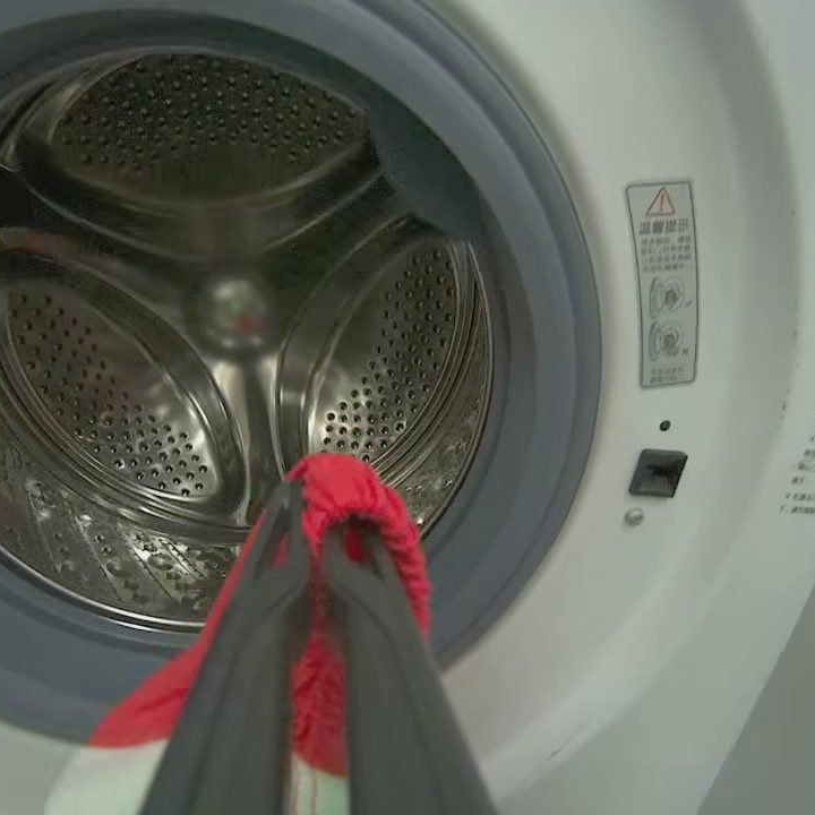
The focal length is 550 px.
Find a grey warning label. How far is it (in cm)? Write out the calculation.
Pixel: (662, 282)
Edges: (658, 182), (675, 385)
Size in the image = √((675 - 658)² + (385 - 182)²) = 204 px
Physical size ≈ 7.9 cm
Depth = focal length × physical size / size in the image = 550 × 7.9 / 204 = 21.3 cm
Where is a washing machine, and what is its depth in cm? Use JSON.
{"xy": [743, 112], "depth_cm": 17.8}
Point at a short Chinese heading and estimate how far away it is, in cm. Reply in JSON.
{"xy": [662, 229], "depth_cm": 19.7}
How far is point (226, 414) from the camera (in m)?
0.506
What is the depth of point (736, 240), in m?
0.198
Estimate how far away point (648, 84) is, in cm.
17.8
